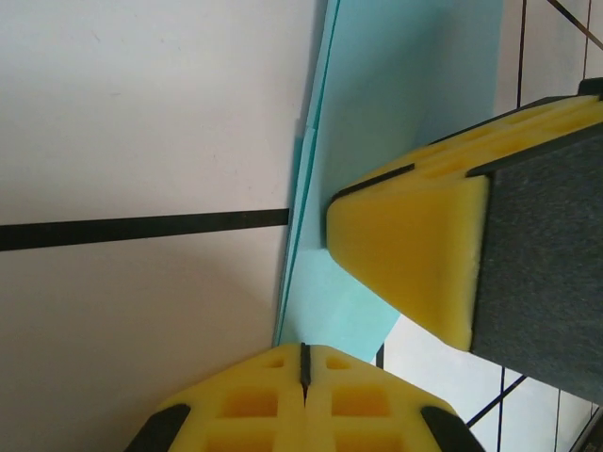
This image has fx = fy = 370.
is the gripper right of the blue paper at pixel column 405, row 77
no

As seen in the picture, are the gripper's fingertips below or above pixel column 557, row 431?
above

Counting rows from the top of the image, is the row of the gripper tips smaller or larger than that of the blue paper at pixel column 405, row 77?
larger

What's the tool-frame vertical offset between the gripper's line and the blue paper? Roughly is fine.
0.06 meters up

